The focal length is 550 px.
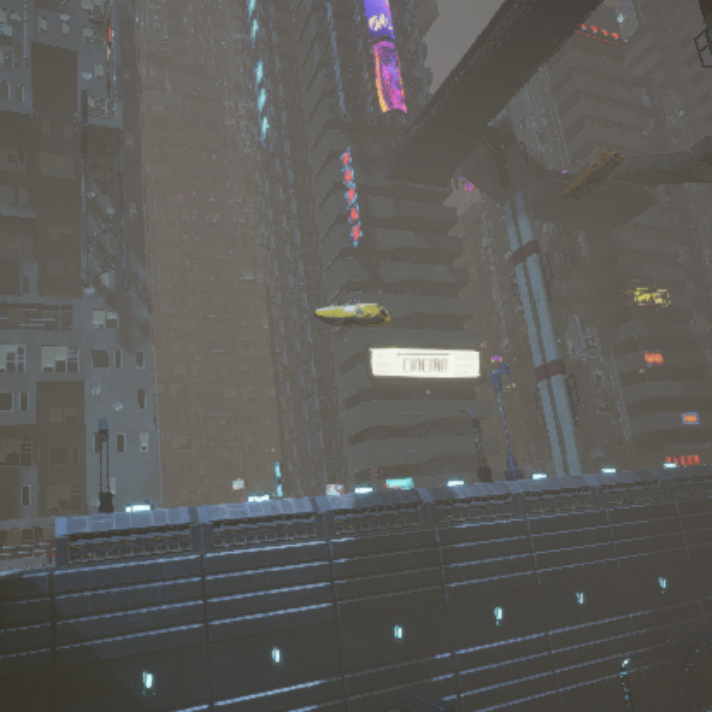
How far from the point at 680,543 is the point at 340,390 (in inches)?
997

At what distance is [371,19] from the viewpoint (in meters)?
56.8

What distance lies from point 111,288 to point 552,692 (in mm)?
37295

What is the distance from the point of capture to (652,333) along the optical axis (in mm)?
56577

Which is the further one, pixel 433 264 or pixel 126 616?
pixel 433 264

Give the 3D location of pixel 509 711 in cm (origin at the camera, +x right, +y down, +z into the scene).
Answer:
(753, 1771, 2664)

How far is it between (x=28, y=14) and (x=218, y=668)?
1781 inches

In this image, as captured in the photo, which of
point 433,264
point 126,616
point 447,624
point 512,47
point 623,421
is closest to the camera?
point 126,616

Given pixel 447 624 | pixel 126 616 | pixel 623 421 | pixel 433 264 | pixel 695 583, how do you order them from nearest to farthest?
pixel 126 616 < pixel 447 624 < pixel 695 583 < pixel 433 264 < pixel 623 421

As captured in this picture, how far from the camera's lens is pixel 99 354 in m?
37.1

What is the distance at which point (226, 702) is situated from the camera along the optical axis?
21.1 meters

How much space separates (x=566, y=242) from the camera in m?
57.6

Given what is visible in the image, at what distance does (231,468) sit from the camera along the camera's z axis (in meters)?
63.3

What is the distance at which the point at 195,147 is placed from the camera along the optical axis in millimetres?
74112

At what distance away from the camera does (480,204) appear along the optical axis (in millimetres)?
67566

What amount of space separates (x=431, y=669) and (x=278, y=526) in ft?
33.2

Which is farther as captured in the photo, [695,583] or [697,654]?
[695,583]

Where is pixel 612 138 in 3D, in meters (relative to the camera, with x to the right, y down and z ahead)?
(26.19, -22.09, 63.66)

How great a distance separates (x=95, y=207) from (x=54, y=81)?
10.7 m

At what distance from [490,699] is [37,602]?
70.7 feet

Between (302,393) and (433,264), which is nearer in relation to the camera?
(302,393)

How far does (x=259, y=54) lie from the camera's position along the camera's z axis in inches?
2327

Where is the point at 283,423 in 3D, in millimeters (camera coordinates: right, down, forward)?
(-7032, 6514, 51195)
